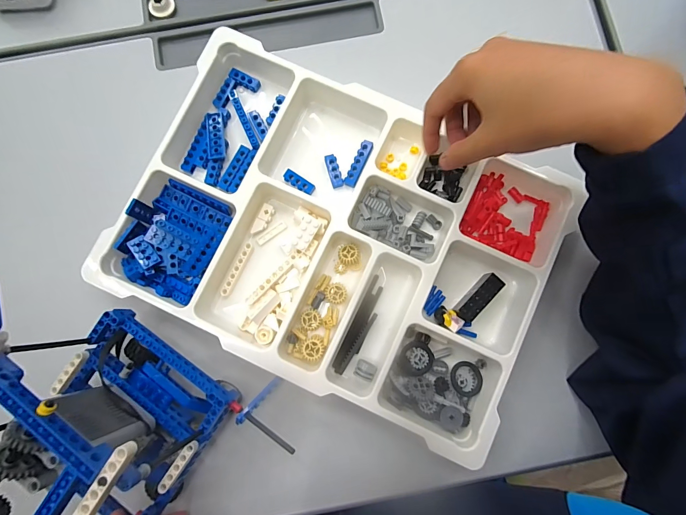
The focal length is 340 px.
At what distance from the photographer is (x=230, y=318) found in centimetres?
33.0

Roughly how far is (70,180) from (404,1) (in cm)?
48.6

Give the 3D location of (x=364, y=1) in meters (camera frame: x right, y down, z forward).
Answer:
(0.023, -0.276, 0.365)

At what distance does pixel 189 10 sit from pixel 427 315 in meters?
0.410

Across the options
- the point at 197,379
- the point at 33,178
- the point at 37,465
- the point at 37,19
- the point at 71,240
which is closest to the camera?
the point at 37,465

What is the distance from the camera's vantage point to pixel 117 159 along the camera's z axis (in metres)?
0.509

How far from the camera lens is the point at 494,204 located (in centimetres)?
32.4

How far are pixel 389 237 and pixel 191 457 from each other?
242mm

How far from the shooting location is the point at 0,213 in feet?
1.280

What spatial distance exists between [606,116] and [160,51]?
0.409m

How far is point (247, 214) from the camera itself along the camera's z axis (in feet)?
1.080

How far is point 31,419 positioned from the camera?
18.3 cm

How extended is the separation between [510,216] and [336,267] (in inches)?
6.98

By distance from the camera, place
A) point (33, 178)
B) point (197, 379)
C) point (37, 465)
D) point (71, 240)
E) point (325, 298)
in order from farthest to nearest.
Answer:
point (71, 240)
point (33, 178)
point (325, 298)
point (197, 379)
point (37, 465)

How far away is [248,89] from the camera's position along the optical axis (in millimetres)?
349

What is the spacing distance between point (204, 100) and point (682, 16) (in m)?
0.504

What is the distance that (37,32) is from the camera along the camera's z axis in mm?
363

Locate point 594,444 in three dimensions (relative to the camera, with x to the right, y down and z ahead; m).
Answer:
(0.226, 0.168, 0.305)

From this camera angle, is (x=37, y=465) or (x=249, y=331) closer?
(x=37, y=465)

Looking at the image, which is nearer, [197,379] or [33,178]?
[197,379]

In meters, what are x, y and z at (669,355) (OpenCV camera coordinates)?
(0.217, 0.065, 0.225)

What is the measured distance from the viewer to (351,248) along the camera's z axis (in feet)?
1.041
